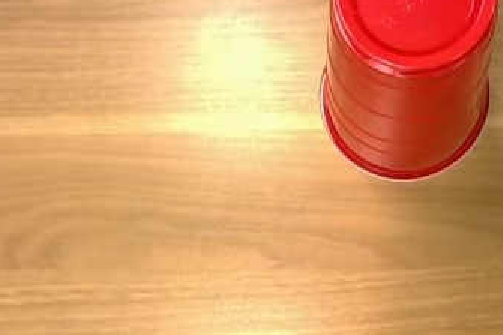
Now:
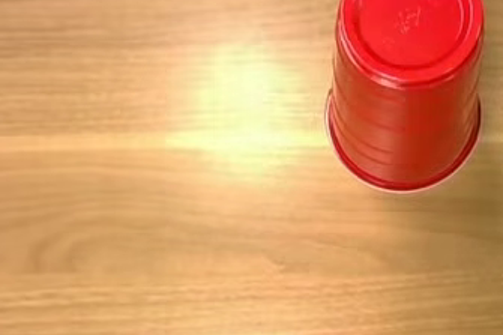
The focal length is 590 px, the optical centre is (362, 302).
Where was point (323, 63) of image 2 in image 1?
[317, 38]
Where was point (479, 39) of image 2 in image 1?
[492, 19]
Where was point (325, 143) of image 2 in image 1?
[319, 126]
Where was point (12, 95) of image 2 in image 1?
out of view
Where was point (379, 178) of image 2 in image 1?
[377, 165]
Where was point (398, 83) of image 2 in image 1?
[400, 70]
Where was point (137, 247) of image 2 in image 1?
[118, 240]
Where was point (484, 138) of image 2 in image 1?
[492, 122]
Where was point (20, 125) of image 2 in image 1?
out of view
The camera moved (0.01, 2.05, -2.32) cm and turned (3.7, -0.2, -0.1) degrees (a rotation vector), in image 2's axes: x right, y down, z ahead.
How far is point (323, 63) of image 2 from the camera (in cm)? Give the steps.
In image 1: (317, 38)
Lens distortion: small
With the camera's turn undone = (317, 38) rotated by (-3.7, 0.2, 0.1) degrees = (321, 82)
Shift in y = 82 - 63 = 19 px
Pixels from centre = 82 - 302 = -220 px
Depth = (focal length * move down - pixels from centre * move ahead) / shift = (590 * 2.05 - (-220) * (-2.32)) / 19 = (1209.5 - 510.4) / 19 = 699.1 / 19 = 36.8 cm
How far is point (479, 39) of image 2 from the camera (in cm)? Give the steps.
In image 1: (492, 19)
Lens distortion: small
With the camera's turn undone = (492, 19) rotated by (-3.7, 0.2, 0.1) degrees = (491, 65)
Shift in y = 65 - 39 = 26 px
Pixels from centre = 65 - 302 = -237 px
Depth = (focal length * move down - pixels from centre * move ahead) / shift = (590 * 2.05 - (-237) * (-2.32)) / 26 = (1209.5 - 549.84) / 26 = 659.66 / 26 = 25.4 cm
